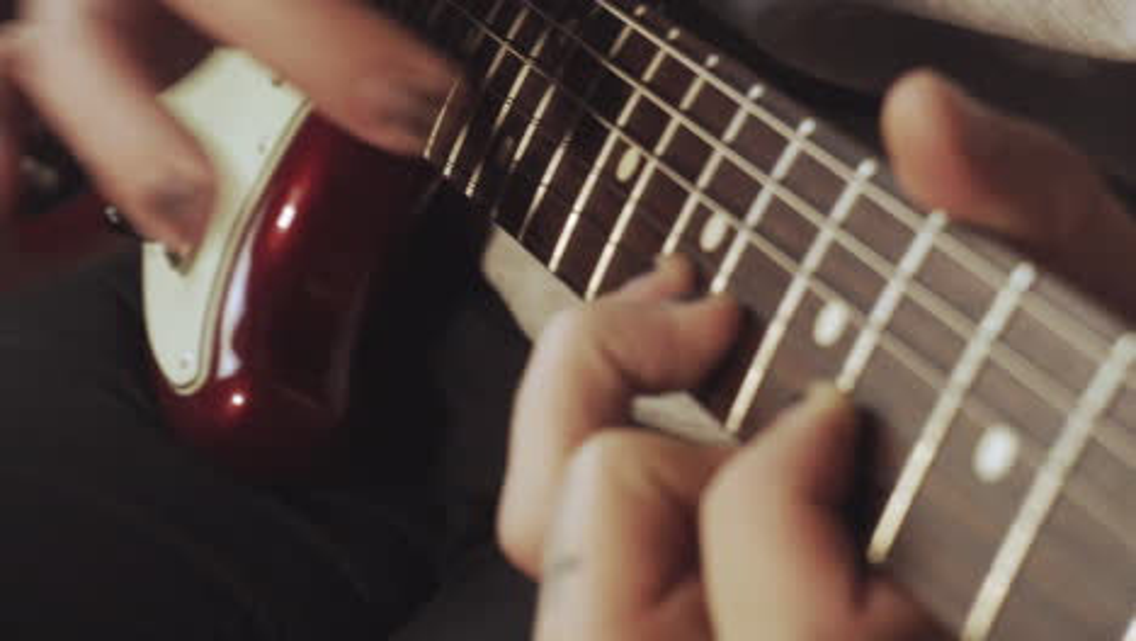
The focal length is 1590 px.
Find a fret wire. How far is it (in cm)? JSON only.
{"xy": [945, 413], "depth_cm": 21.5}
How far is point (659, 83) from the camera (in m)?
0.263
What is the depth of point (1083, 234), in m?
0.219
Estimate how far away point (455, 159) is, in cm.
30.8
